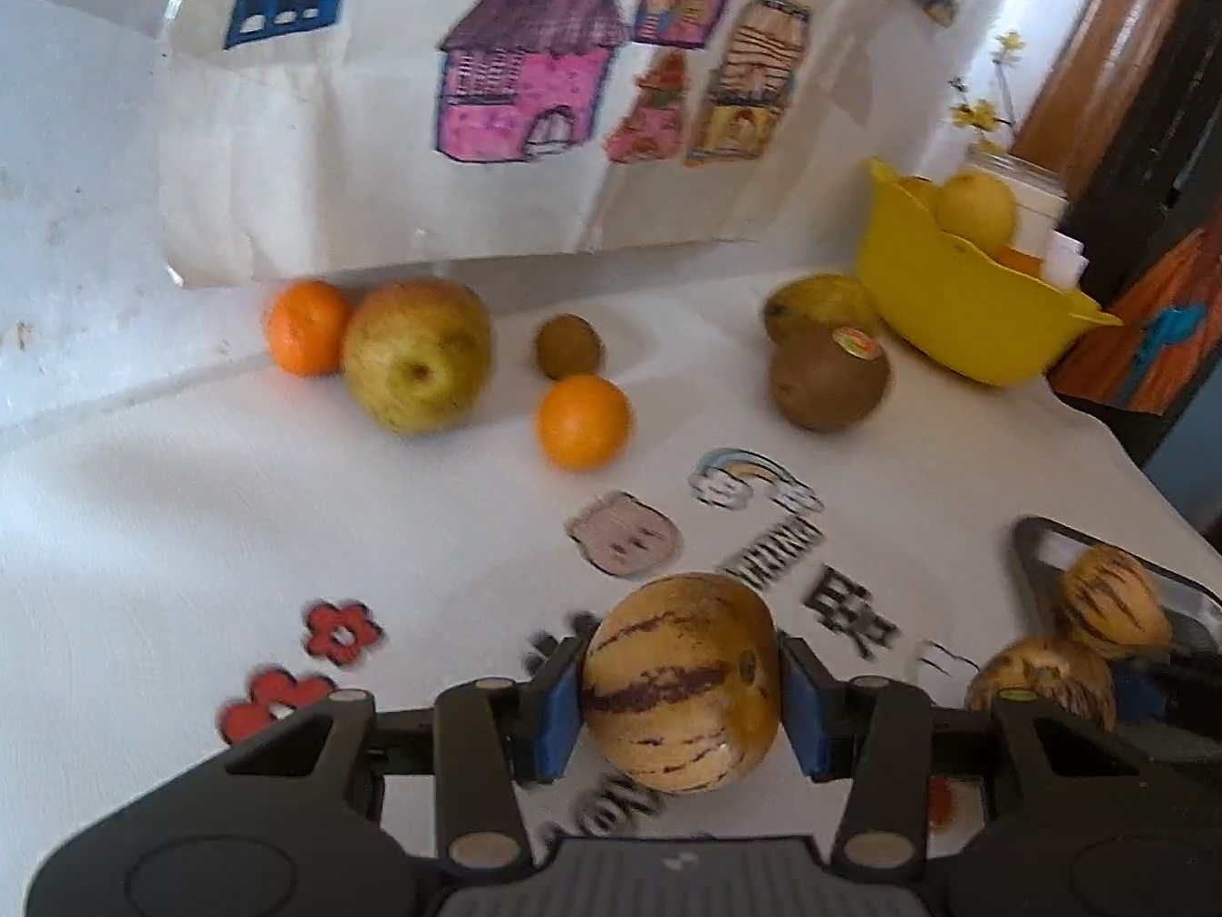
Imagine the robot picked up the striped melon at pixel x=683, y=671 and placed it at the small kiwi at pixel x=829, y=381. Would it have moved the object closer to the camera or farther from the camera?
farther

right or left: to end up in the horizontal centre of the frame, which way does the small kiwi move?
left

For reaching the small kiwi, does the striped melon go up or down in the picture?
up

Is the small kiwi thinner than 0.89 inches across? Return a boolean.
false

